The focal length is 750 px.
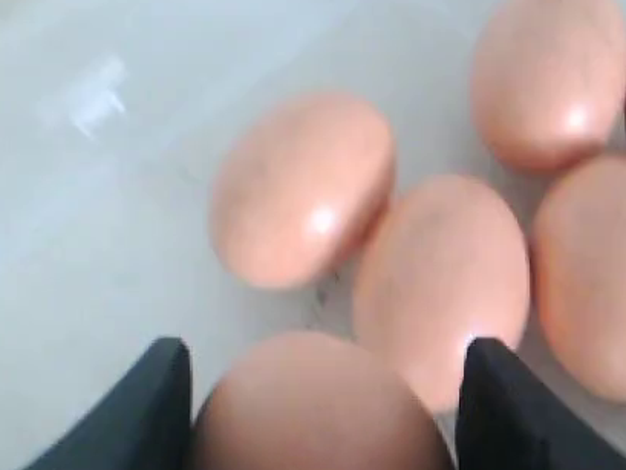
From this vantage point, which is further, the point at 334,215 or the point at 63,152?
the point at 63,152

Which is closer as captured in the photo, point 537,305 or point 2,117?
point 537,305

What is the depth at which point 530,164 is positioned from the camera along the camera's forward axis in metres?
0.21

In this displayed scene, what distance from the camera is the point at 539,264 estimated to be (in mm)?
190

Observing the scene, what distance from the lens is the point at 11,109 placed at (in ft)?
0.83

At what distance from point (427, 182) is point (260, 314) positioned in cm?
6.5

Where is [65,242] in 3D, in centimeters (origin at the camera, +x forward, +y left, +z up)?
(23.4, 7.6, -0.2)

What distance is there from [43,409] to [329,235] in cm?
9.4

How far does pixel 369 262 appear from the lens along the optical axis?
18.9 centimetres

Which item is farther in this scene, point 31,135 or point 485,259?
point 31,135

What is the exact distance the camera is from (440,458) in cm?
10.4

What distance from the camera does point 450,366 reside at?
18.0 centimetres

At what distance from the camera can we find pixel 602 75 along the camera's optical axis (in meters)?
0.20

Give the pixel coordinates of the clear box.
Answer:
(31,241)

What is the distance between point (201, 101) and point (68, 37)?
0.06m

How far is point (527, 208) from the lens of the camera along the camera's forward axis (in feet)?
0.74

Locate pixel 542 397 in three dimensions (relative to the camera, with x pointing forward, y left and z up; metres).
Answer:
(0.097, -0.029, -0.021)

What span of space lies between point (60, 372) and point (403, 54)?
0.15m
